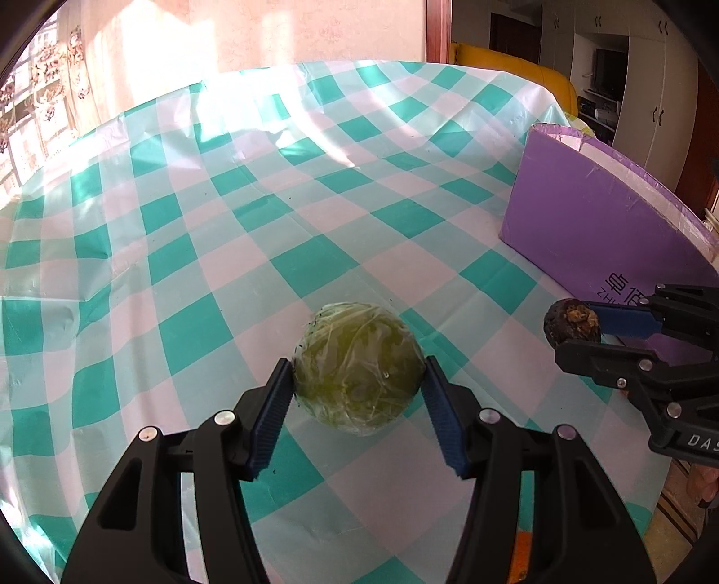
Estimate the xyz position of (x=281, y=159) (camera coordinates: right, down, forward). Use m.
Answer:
(-0.114, -0.202, 0.366)

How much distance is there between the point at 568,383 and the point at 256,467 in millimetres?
196

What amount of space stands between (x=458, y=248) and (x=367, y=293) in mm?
100

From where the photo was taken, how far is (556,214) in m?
0.18

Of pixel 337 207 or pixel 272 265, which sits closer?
pixel 272 265

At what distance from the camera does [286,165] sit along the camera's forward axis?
1.179 feet

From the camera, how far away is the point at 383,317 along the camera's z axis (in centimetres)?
10.9

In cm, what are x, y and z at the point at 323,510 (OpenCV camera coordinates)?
(-1.8, 10.9, 10.9)

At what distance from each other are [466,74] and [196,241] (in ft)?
1.72

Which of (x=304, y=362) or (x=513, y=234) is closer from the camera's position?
(x=304, y=362)

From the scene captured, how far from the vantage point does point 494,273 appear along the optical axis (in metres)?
0.22

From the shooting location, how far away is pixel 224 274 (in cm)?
22.0

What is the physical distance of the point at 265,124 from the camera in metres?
0.37

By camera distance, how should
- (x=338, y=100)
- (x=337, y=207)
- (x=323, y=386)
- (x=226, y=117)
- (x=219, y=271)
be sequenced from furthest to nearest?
(x=338, y=100) → (x=226, y=117) → (x=337, y=207) → (x=219, y=271) → (x=323, y=386)

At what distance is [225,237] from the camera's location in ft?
0.84

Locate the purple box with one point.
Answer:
(598, 238)

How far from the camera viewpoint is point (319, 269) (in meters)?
0.22

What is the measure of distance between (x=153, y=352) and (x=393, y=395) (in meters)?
0.18
